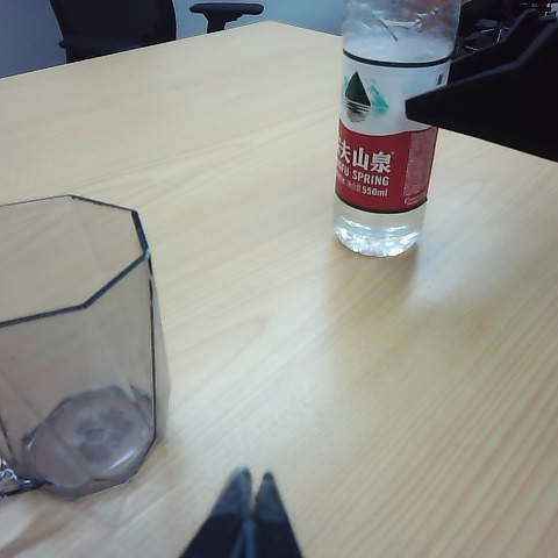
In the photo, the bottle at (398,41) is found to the right of the gripper.
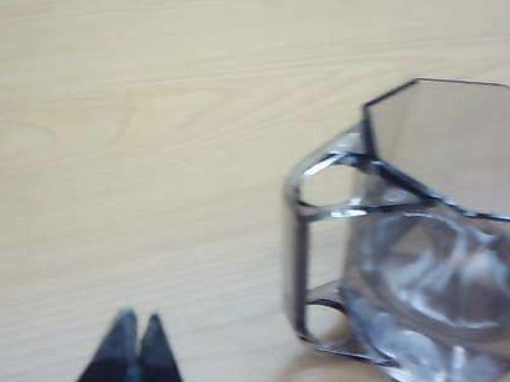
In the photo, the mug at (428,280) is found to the right of the gripper.
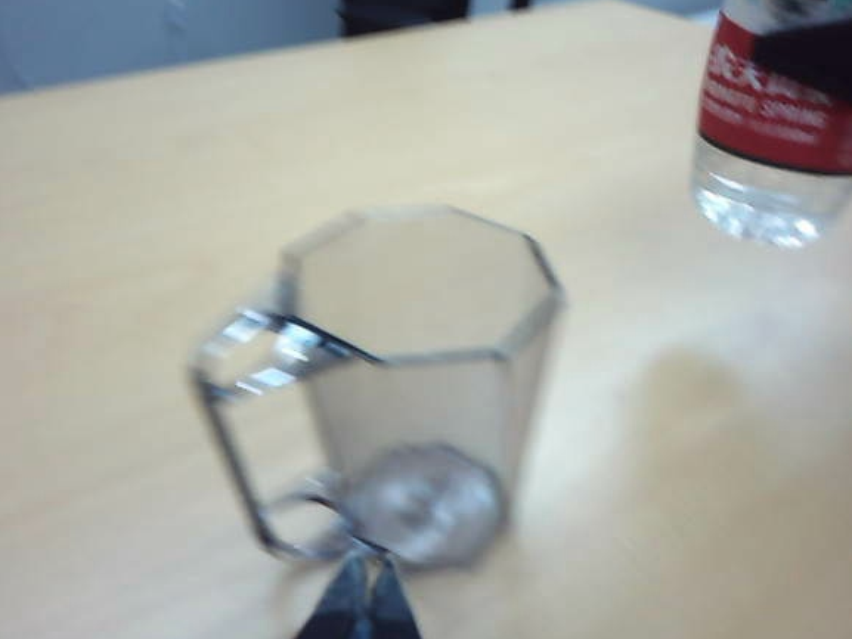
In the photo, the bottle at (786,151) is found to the right of the gripper.
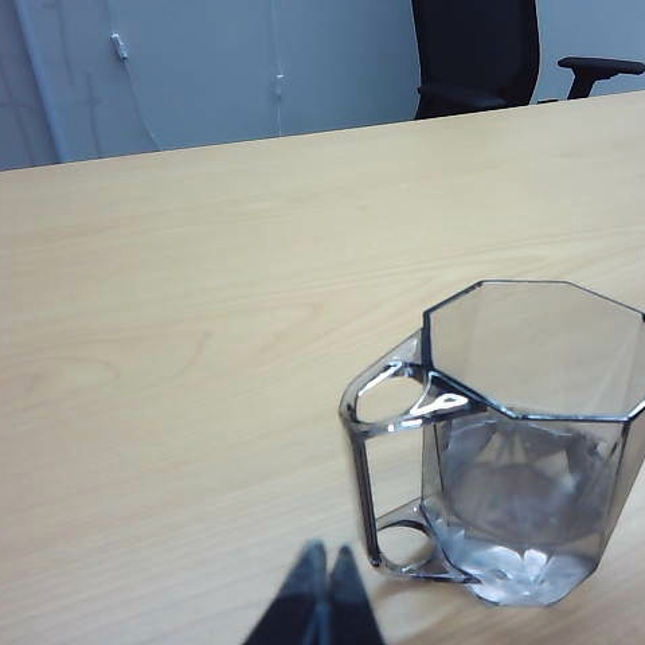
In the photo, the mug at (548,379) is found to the right of the gripper.
